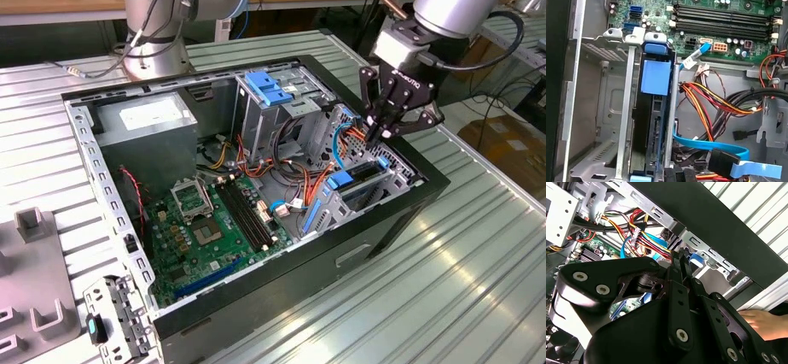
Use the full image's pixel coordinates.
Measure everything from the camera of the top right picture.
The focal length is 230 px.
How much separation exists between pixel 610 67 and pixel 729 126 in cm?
19.6

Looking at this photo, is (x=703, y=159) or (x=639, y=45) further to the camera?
(x=703, y=159)

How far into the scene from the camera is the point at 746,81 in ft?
1.093

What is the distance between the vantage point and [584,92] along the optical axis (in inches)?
10.38

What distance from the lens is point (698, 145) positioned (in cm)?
22.2

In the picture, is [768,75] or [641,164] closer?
[641,164]

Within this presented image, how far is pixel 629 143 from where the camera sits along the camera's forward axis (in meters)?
0.187

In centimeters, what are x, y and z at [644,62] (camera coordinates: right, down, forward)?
(-1.8, -2.3, 18.2)

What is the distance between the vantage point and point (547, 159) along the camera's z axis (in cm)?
16.2

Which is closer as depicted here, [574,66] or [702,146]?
[574,66]

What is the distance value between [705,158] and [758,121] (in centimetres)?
12.3

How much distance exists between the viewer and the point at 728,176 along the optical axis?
0.126 meters

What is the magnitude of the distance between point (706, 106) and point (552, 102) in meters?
0.212

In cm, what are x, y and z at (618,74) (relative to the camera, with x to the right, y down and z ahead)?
(-7.1, -2.4, 33.3)

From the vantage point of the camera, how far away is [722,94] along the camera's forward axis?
0.332 m

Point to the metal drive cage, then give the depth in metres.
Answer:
(593,122), 0.303 metres

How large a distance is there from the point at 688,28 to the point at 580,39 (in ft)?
0.595

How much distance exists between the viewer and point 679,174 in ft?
0.479

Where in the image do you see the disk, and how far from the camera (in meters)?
(651, 122), 0.183 meters
